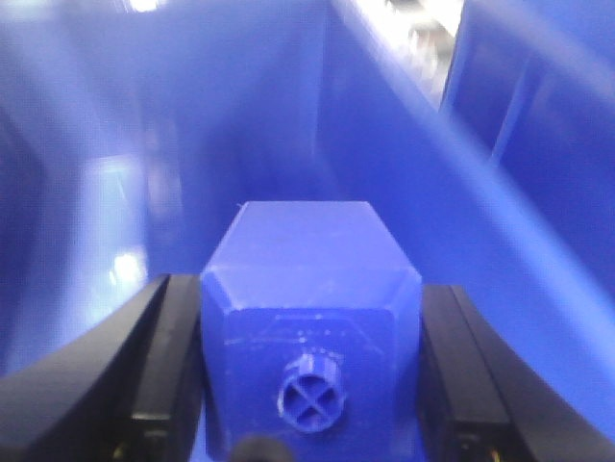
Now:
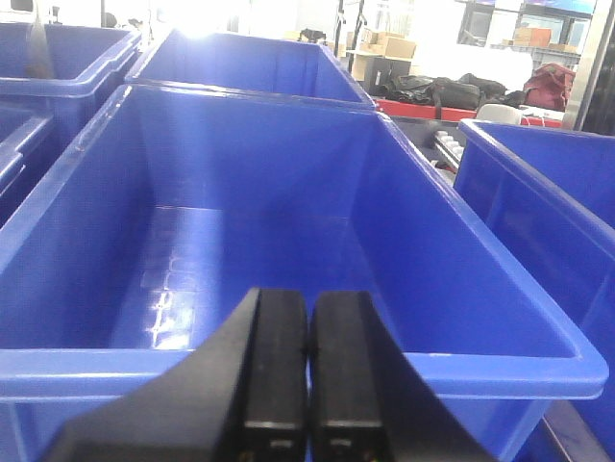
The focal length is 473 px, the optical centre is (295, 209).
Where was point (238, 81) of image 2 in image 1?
out of view
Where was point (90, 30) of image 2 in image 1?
out of view
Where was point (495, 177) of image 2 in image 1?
[514, 61]
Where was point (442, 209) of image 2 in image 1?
[451, 170]
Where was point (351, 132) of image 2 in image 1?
[295, 18]
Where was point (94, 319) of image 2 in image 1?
out of view
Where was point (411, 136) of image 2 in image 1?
out of view
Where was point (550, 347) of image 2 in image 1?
out of view
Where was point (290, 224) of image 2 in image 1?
[236, 164]
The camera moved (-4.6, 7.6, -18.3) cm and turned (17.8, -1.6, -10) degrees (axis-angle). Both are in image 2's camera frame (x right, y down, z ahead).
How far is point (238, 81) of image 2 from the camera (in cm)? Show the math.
Same point in image 1: out of view, so can't triangulate
Depth ~ 104.0 cm
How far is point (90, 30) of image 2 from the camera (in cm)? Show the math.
Same point in image 1: out of view, so can't triangulate
Depth ~ 79.2 cm
